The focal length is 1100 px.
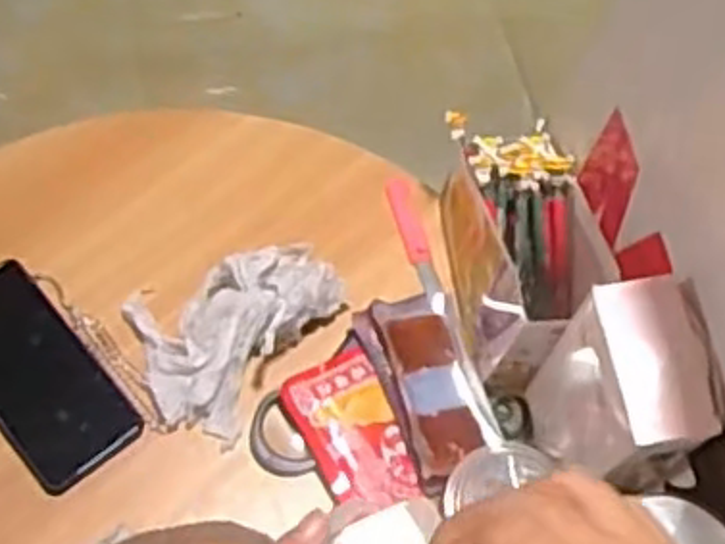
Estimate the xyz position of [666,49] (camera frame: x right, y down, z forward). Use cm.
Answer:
(20.8, -15.3, 76.4)

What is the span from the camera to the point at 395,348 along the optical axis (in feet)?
2.499

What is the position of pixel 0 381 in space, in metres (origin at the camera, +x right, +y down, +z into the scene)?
(-0.246, 0.075, 0.732)

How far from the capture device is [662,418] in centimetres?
58.6

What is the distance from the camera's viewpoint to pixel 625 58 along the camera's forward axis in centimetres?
77.1

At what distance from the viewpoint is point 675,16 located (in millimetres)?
756

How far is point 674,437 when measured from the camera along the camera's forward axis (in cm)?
58.4

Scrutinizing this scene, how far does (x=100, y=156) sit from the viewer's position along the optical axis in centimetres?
85.4

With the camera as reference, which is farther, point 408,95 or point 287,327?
point 408,95

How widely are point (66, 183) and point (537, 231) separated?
1.186 ft

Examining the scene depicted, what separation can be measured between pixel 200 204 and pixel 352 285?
0.132 metres

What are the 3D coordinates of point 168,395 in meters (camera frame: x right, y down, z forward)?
(-0.131, 0.083, 0.732)

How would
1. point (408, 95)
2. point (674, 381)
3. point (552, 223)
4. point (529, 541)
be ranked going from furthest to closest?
point (408, 95) → point (552, 223) → point (674, 381) → point (529, 541)

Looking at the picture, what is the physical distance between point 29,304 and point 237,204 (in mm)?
173

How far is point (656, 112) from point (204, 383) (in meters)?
0.365

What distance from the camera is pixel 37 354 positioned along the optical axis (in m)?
0.738

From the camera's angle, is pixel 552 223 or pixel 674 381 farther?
pixel 552 223

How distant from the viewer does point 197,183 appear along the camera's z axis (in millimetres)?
836

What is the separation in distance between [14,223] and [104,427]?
18.7 cm

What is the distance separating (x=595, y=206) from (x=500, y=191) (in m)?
0.066

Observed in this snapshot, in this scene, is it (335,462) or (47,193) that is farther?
(47,193)

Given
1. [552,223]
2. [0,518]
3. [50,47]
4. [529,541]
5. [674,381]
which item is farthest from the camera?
[50,47]

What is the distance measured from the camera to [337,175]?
84.0 cm
